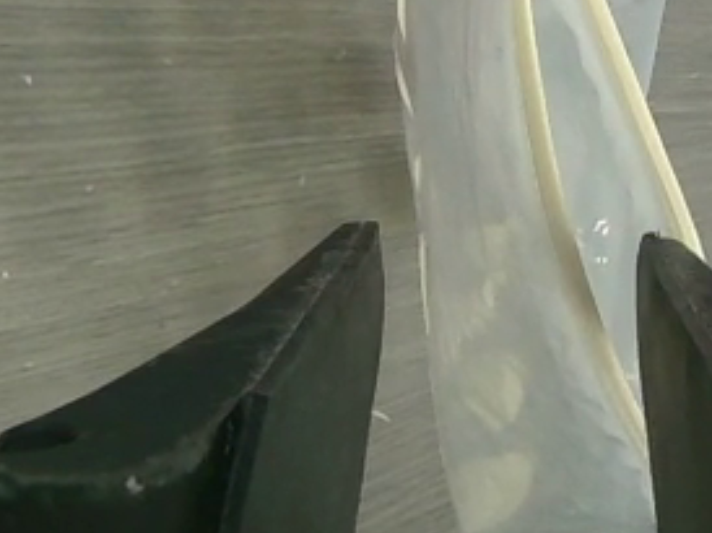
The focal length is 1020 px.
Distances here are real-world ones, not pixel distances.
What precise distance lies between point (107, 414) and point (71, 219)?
227 millimetres

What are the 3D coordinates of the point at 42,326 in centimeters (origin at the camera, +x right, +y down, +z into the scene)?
(-8.5, 1.5, 30.1)

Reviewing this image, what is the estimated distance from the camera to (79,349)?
30.9 cm

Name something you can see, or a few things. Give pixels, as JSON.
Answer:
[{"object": "bag", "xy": [497, 183]}]

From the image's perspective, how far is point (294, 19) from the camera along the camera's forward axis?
1.156ft

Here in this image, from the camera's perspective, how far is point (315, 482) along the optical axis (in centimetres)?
10.4

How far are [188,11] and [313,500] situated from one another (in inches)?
9.68

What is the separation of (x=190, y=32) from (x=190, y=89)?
0.02 metres

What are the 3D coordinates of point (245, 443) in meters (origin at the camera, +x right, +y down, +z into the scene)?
(-0.008, 0.013, 0.080)

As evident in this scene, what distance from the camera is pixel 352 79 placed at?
37.4 cm

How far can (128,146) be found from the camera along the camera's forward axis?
0.31 metres

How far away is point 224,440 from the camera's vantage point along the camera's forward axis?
0.258 feet

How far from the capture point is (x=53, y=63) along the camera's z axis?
11.55 inches

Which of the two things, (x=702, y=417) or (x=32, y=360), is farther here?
(x=32, y=360)

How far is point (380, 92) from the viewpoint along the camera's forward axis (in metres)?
0.38

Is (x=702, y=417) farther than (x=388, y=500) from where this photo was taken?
No

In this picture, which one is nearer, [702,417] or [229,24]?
[702,417]
